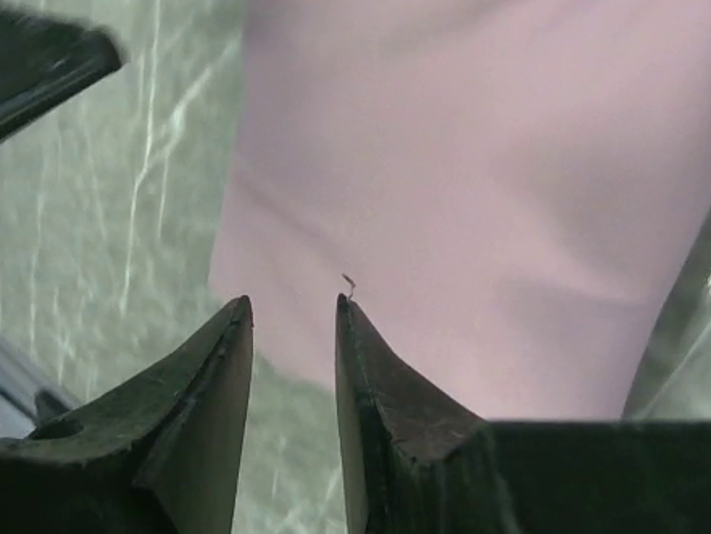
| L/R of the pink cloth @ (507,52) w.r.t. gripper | Right |
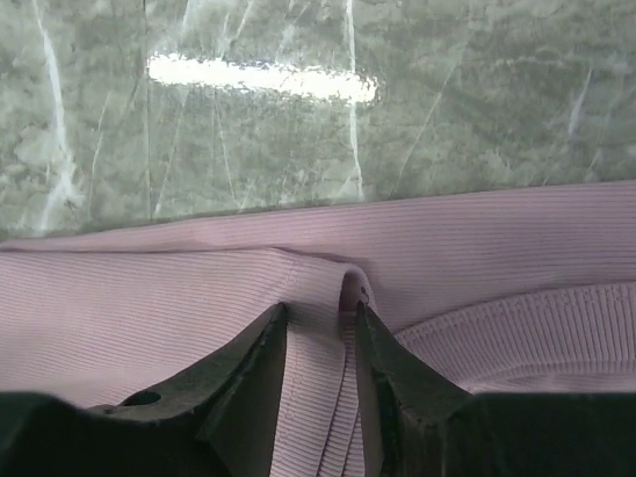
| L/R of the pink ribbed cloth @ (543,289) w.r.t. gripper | Right |
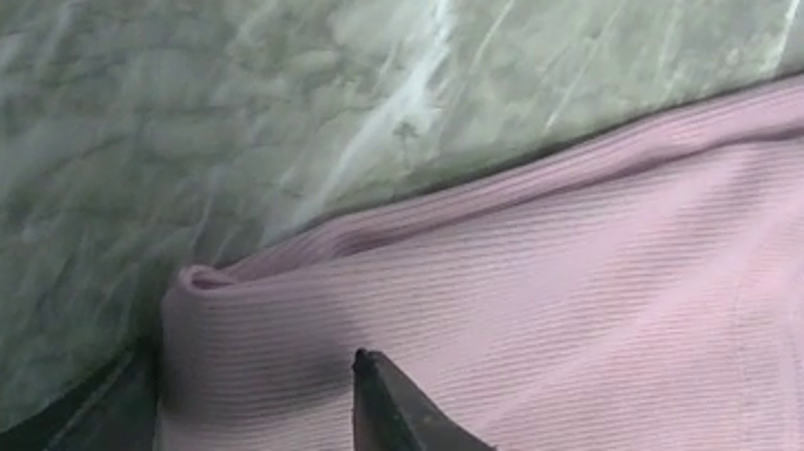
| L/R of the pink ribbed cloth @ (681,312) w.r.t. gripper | Right |
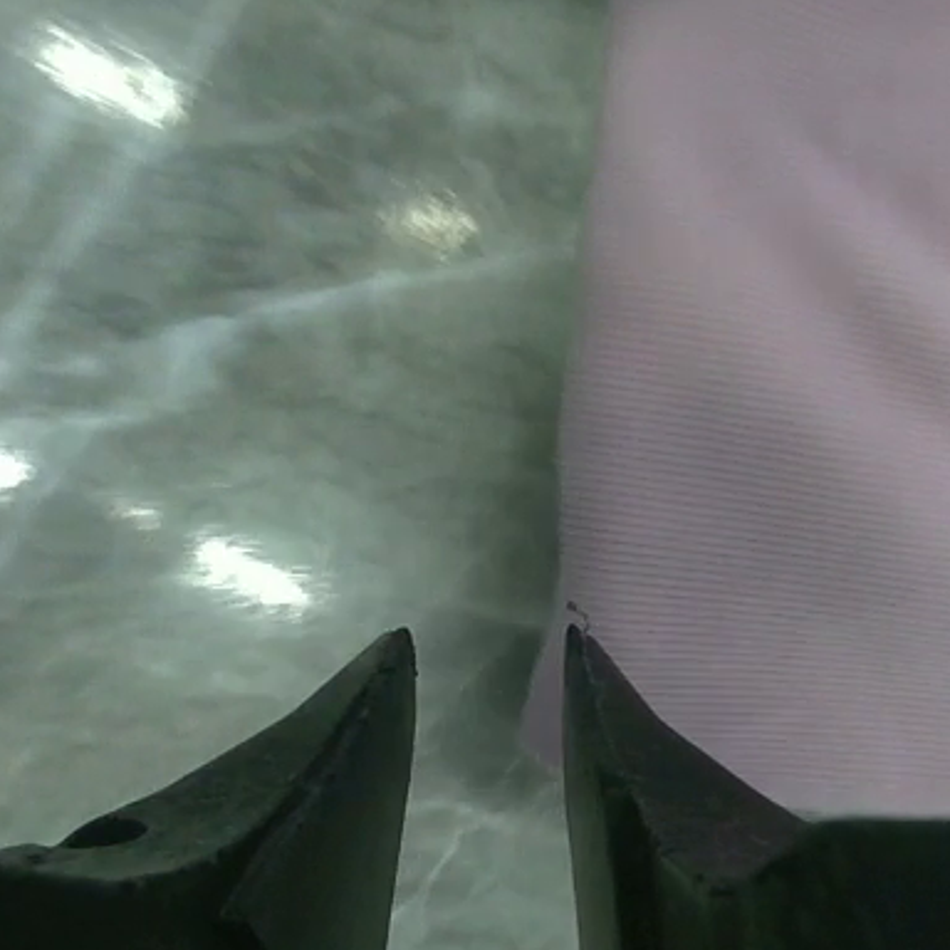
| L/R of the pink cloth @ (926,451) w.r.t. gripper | Right |
